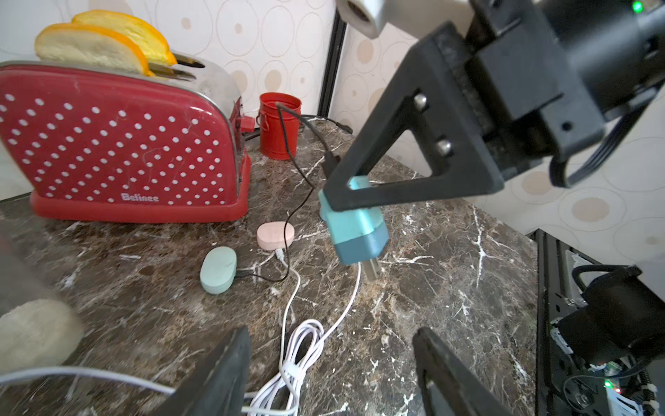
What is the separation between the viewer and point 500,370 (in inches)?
12.66

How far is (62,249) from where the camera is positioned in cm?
30.5

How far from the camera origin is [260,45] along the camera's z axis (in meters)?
0.58

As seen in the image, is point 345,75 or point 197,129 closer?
point 197,129

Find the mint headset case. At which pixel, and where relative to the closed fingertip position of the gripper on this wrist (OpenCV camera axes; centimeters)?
(218, 269), offset (-14.6, 2.6, 21.0)

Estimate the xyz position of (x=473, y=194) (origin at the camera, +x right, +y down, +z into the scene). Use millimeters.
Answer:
(59, -5, 96)

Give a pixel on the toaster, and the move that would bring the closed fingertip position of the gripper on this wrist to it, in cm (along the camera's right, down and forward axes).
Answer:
[119, 144], offset (-25.1, -12.2, 18.2)

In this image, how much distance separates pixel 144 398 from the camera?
22.5cm

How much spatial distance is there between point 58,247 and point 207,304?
0.699 feet

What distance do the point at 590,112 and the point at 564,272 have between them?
1.999 feet

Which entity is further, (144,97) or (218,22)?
(218,22)

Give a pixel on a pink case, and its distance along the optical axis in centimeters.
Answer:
(275, 235), 36.8 centimeters

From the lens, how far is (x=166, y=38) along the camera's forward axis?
439mm

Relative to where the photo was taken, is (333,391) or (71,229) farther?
(71,229)

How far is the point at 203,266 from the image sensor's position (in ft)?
1.00

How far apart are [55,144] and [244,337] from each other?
13.84 inches

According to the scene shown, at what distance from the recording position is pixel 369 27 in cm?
14.2

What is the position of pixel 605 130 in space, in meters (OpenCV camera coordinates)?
(0.088, -0.023, 0.074)

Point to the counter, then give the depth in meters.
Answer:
(449, 252), 0.466 meters

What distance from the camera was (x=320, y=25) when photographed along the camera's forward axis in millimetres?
670

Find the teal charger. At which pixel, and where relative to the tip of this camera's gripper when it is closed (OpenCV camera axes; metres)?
(354, 231), offset (0.014, -0.038, 0.037)

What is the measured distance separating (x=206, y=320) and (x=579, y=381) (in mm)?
509
